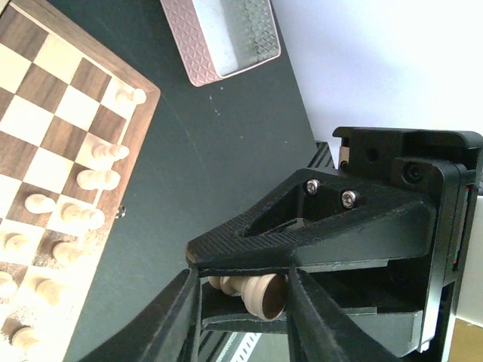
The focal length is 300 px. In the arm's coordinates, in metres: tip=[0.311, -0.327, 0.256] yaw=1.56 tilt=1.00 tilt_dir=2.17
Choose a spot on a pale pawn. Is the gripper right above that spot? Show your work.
Pale pawn: pixel (89, 180)
Going straight down, the gripper lands at: (244, 285)
Gap right in the image ~ 0.039 m, ignoring height (the point only appears left of the landing spot because of the viewpoint)
Gap up in the image ~ 0.044 m
Image right, in the arm's axes = (cos(yaw), sin(yaw)) = (cos(1.56), sin(1.56)) = (0.011, 1.000)
Image up, in the arm's axes = (-sin(yaw), cos(yaw)) = (-1.000, 0.011)
Move = gap right * image right + gap up * image up = 0.039 * (0.011, 1.000) + 0.044 * (-1.000, 0.011) = (-0.044, 0.039) m
Goal = tip + move = (0.311, -0.327) + (-0.044, 0.039) = (0.267, -0.288) m
Distance to move = sqrt((-0.044)**2 + 0.039**2) = 0.059 m
Lined up (within 0.02 m)? 0.059 >= 0.02, so no
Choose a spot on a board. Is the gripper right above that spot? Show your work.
Board: pixel (63, 81)
Going straight down, the gripper lands at: (244, 285)
Gap right in the image ~ 0.020 m, ignoring height (the point only appears left of the landing spot because of the viewpoint)
Gap up in the image ~ 0.130 m
Image right, in the arm's axes = (cos(yaw), sin(yaw)) = (cos(1.56), sin(1.56)) = (0.011, 1.000)
Image up, in the arm's axes = (-sin(yaw), cos(yaw)) = (-1.000, 0.011)
Move = gap right * image right + gap up * image up = 0.020 * (0.011, 1.000) + 0.130 * (-1.000, 0.011) = (-0.130, 0.021) m
Goal = tip + move = (0.311, -0.327) + (-0.130, 0.021) = (0.181, -0.306) m
Distance to move = sqrt((-0.130)**2 + 0.021**2) = 0.132 m
Lined up (within 0.02 m)? 0.132 >= 0.02, so no
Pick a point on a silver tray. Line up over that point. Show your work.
Silver tray: pixel (225, 38)
Going straight down, the gripper lands at: (244, 285)
Gap right in the image ~ 0.243 m, ignoring height (the point only appears left of the landing spot because of the viewpoint)
Gap up in the image ~ 0.274 m
Image right, in the arm's axes = (cos(yaw), sin(yaw)) = (cos(1.56), sin(1.56)) = (0.011, 1.000)
Image up, in the arm's axes = (-sin(yaw), cos(yaw)) = (-1.000, 0.011)
Move = gap right * image right + gap up * image up = 0.243 * (0.011, 1.000) + 0.274 * (-1.000, 0.011) = (-0.271, 0.246) m
Goal = tip + move = (0.311, -0.327) + (-0.271, 0.246) = (0.040, -0.081) m
Distance to move = sqrt((-0.271)**2 + 0.246**2) = 0.366 m
Lined up already (within 0.02 m)? 0.366 >= 0.02, so no
